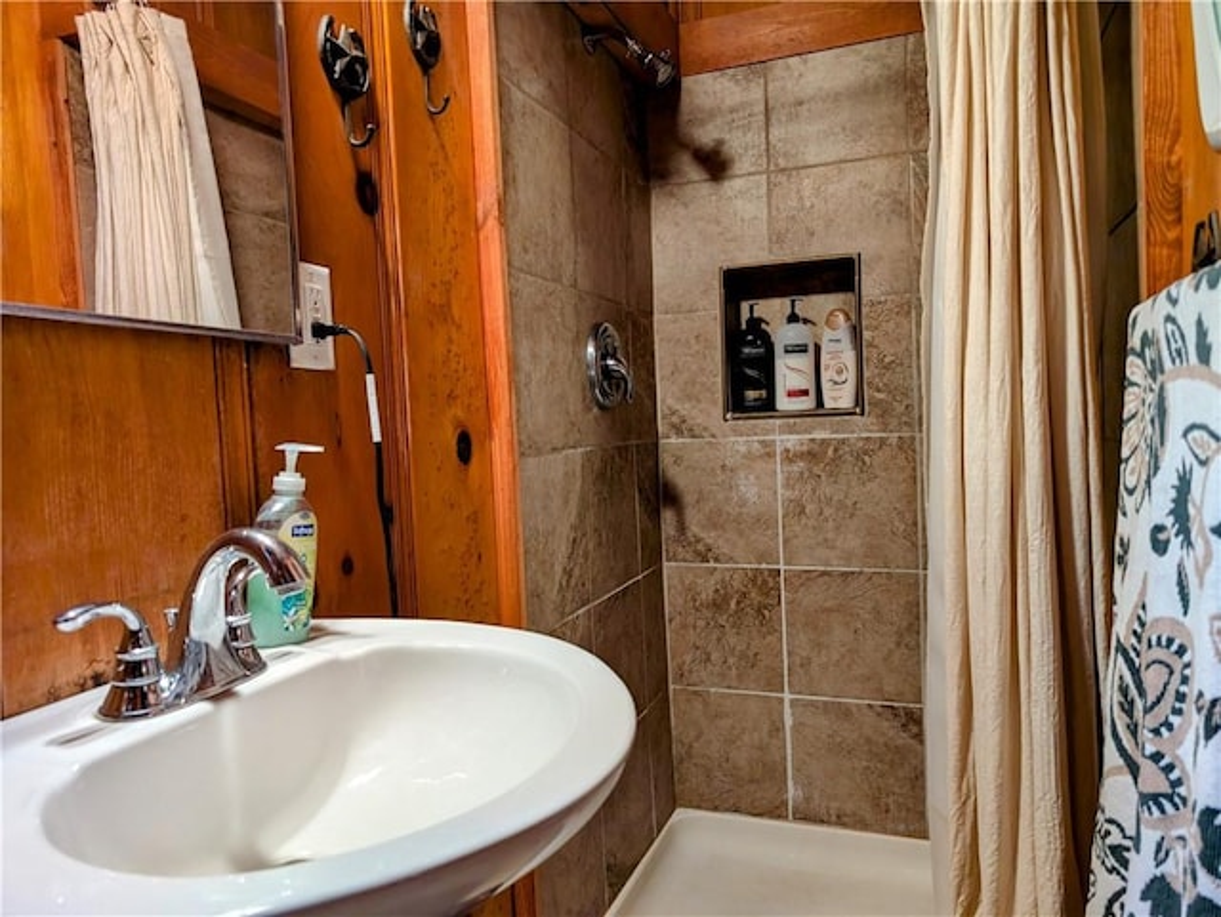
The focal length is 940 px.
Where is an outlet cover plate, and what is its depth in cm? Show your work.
Position in the image: (310, 315)
Edges: (313, 265), (313, 368)
Span in pixels = 368 - 265 = 103 px
Physical span ≈ 11.4 cm
Distance = focal length · physical span / span in pixels = 940 · 11.4 / 103 = 104.0 cm
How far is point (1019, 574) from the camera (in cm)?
112.7
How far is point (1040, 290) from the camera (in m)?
1.13
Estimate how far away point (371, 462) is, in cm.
112.1
